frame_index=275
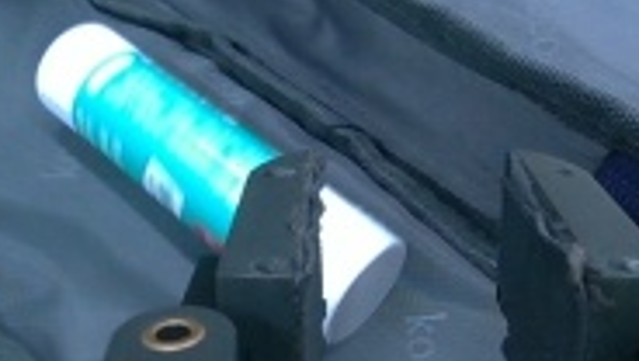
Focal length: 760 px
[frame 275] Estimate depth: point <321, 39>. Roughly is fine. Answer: 184 millimetres
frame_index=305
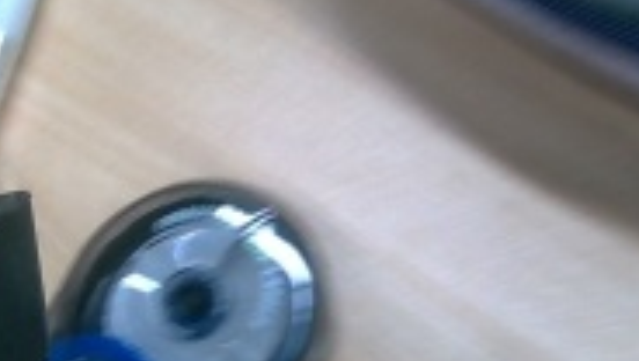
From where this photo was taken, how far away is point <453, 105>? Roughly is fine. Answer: 164 millimetres
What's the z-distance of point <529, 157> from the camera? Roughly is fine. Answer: 155 millimetres
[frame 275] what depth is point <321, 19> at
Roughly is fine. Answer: 181 millimetres
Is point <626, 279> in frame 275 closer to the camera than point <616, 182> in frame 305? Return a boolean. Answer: true
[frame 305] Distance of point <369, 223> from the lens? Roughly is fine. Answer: 153 millimetres
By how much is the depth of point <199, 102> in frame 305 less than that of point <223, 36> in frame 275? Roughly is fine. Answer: 29 millimetres
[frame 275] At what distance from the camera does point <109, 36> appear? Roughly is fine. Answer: 187 millimetres
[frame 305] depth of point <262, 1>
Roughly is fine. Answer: 187 millimetres
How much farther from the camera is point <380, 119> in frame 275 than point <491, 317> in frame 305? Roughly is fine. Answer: 40 millimetres
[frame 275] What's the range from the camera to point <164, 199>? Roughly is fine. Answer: 167 millimetres
